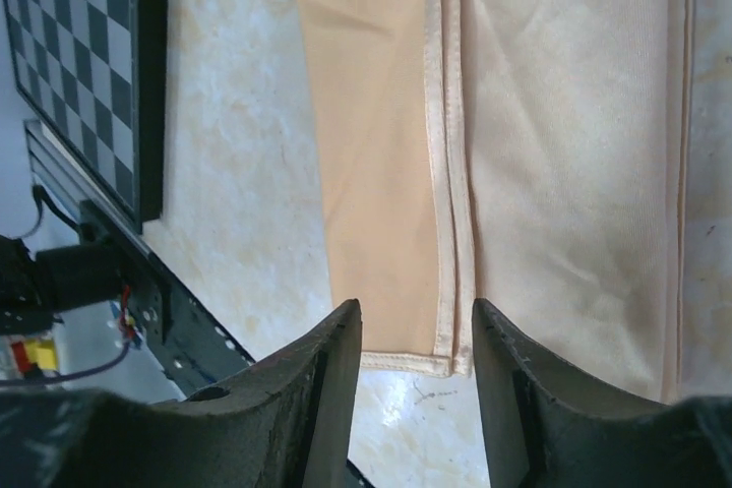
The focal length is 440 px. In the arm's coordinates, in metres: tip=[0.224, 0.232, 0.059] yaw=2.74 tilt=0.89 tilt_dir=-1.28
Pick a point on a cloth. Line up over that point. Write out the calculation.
Cloth: at (501, 111)
Where the gripper would land: (482, 278)
Error right in the picture: about 0.007 m
Error up in the picture: about 0.066 m
Picture right, in the arm's axes = (cos(yaw), sin(yaw)) = (cos(2.74), sin(2.74)) = (-0.920, 0.391)
Picture up, in the arm's axes = (-sin(yaw), cos(yaw)) = (-0.391, -0.920)
Move = error right * picture right + error up * picture up = 0.007 * (-0.920, 0.391) + 0.066 * (-0.391, -0.920) = (-0.032, -0.058) m
Target = tip + move = (0.224, 0.232) + (-0.032, -0.058) = (0.192, 0.174) m
Distance to move = sqrt((-0.032)^2 + (-0.058)^2) = 0.066 m
Lined up to begin with (within 0.02 m)? 0.066 >= 0.02, so no
